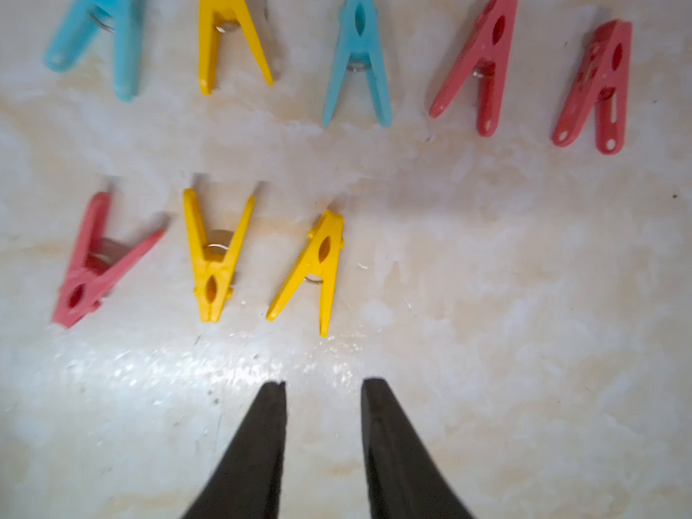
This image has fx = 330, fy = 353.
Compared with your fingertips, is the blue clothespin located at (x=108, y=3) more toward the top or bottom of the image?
The blue clothespin located at (x=108, y=3) is nearer the top of the image than the fingertips.

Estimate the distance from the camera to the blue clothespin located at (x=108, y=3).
5.0 inches, roughly.

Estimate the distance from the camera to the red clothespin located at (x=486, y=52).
5.7 inches, roughly.

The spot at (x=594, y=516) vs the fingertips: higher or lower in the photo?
The spot at (x=594, y=516) is lower in the photo.

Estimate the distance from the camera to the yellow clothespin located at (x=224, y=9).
5.2 inches, roughly.

